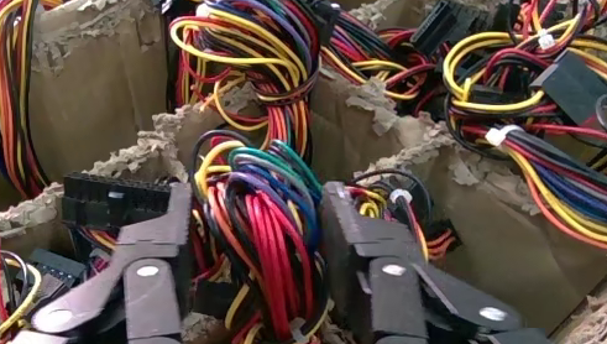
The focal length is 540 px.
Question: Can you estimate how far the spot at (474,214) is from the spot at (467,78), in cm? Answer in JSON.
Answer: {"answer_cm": 5.6}

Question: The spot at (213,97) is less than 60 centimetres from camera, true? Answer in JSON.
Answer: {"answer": true}

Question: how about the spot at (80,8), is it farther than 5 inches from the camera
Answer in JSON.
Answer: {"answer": true}

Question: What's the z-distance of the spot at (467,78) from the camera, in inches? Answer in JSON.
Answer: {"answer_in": 8.8}

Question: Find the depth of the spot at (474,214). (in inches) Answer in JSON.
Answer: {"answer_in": 9.3}

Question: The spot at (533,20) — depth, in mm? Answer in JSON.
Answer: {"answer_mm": 232}

